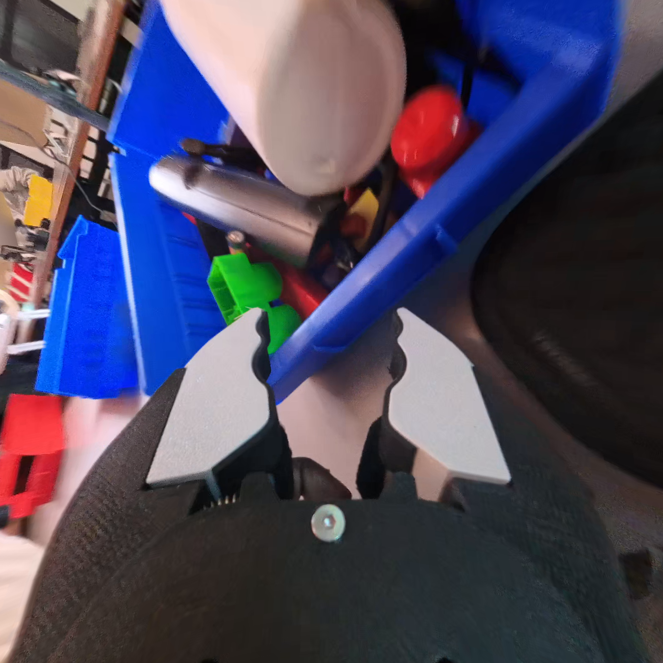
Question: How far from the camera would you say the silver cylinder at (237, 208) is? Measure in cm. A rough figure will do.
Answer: Close to 16 cm.

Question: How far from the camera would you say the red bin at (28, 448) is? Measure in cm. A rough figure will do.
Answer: Close to 71 cm.

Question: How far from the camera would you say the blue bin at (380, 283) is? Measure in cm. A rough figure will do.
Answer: Close to 12 cm.

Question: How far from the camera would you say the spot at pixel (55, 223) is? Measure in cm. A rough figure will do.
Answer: Close to 155 cm.

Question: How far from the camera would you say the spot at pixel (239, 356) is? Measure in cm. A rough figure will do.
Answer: Close to 9 cm.

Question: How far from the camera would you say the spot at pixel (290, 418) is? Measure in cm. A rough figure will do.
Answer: Close to 22 cm.

